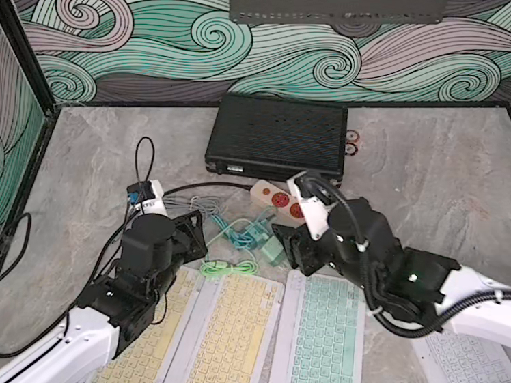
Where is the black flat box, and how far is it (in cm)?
(308, 133), 113.2 cm
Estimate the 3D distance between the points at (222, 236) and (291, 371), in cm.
27.5
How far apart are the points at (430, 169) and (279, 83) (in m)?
0.41
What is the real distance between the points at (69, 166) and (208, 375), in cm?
56.1
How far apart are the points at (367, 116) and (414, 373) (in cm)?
59.6
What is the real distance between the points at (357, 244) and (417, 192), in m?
0.56
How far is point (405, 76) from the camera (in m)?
1.22
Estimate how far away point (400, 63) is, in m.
1.20
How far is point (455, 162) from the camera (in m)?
1.13
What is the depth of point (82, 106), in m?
1.26
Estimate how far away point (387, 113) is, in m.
1.22
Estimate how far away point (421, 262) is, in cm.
60.9
